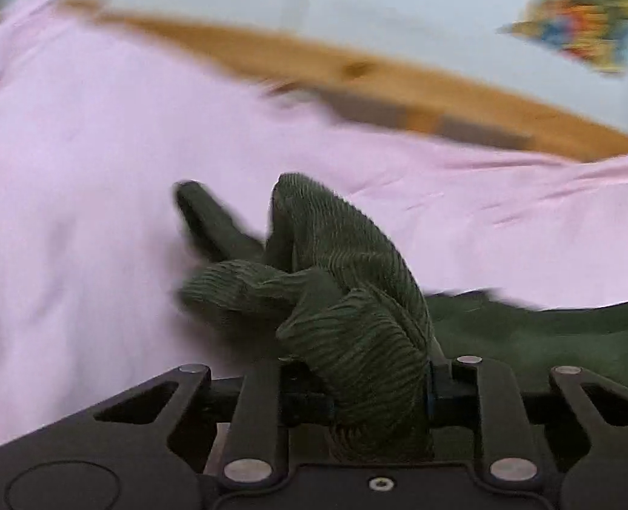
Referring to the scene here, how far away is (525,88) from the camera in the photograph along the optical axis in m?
0.625

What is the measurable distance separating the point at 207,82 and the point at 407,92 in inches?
10.19

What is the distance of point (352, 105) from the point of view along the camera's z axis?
0.574 meters

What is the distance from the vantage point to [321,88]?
56.1 cm

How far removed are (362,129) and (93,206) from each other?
0.375 metres

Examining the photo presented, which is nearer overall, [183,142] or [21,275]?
[21,275]

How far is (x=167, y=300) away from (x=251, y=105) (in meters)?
0.264

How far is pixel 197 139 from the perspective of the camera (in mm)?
426

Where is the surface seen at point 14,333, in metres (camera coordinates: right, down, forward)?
(-0.172, 0.045, 0.220)

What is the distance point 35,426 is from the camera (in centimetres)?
19.6

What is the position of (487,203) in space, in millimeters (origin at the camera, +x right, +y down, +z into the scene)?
(213, -64, 540)

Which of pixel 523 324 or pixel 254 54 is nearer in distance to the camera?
pixel 523 324

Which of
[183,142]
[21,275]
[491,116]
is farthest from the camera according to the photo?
[491,116]

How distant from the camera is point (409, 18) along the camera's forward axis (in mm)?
577

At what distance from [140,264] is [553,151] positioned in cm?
58.0

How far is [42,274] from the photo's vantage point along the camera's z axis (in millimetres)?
255

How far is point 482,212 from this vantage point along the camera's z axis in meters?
0.526

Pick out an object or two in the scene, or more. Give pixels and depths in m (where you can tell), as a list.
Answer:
- green garment (357, 298)
- pink sheet (43, 238): 0.269 m
